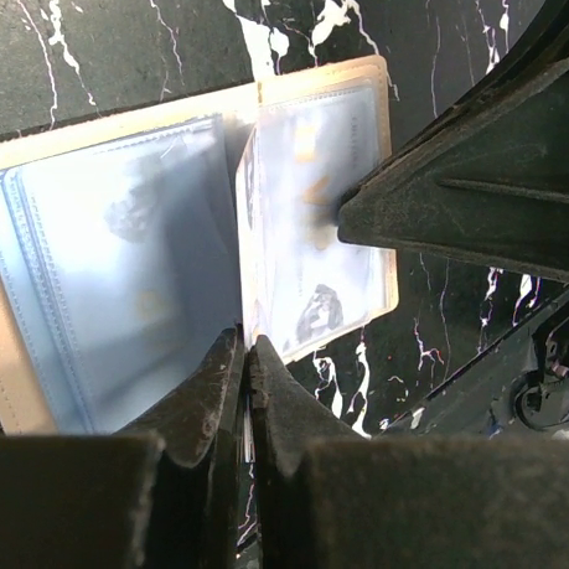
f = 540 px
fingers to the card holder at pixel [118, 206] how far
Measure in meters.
0.051
